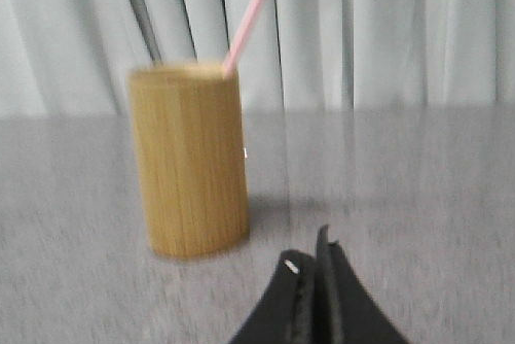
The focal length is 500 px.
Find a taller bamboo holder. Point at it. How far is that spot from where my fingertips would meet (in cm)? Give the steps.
Where the fingertips would meet: pixel (316, 286), depth ≈ 11.7 cm
Taller bamboo holder: pixel (186, 118), depth ≈ 34.4 cm
Ahead = object depth − fingertip depth = 34.4 − 11.7 = 22.7 cm
Right of the fingertips ≈ -8.2 cm
Down from the fingertips ≈ -5.1 cm
Total distance = √(ahead² + right² + down²) = √(22.7² + (-8.2)² + (-5.1)²) = 24.7 cm
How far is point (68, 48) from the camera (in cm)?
78.0
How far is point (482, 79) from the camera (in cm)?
75.6
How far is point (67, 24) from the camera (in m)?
0.765
